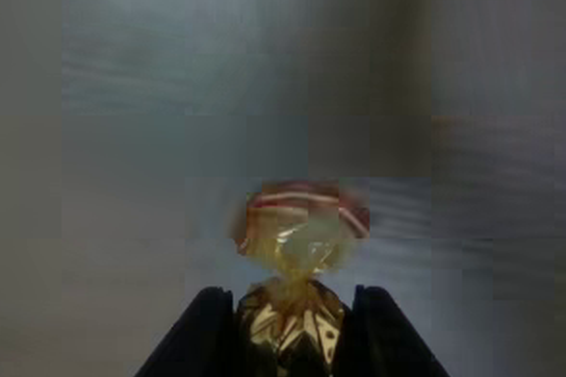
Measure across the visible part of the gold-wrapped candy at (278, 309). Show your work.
Physical span ≈ 1.5 cm
Endpoints: (238, 309), (346, 311)
Apparent span = sqrt((346 - 238)^2 + (311 - 309)^2) = 108 px
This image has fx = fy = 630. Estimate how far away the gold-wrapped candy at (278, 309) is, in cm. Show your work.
Distance = focal length * physical span / apparent span = 630 * 1.5 / 108 = 8.8 cm
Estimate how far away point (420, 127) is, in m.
0.17
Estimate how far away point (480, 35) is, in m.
0.17
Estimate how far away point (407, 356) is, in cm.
7.4
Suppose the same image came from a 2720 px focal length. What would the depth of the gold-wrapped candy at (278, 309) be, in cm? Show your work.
Distance = focal length * physical span / apparent span = 2720 * 1.5 / 108 = 37.8 cm
